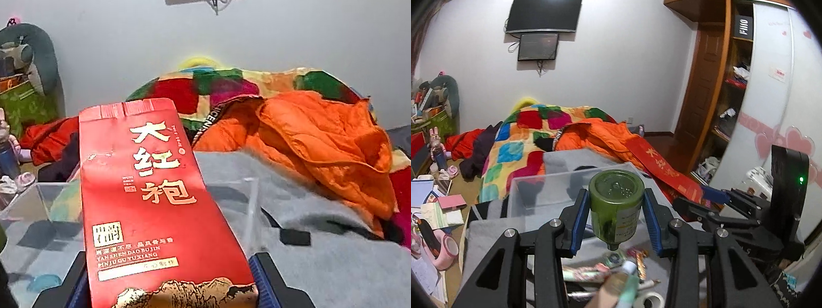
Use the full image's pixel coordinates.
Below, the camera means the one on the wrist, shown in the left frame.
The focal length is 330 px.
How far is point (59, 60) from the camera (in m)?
1.912
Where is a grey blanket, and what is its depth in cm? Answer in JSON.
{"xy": [337, 278], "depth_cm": 25.1}
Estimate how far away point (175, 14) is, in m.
1.616
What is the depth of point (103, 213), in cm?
12.3
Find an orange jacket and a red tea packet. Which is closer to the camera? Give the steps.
Orange jacket: pixel (327, 140), depth ≈ 50.2 cm
Red tea packet: pixel (151, 209), depth ≈ 12.6 cm
Compare the depths: 12.6 < 50.2
Closer: red tea packet
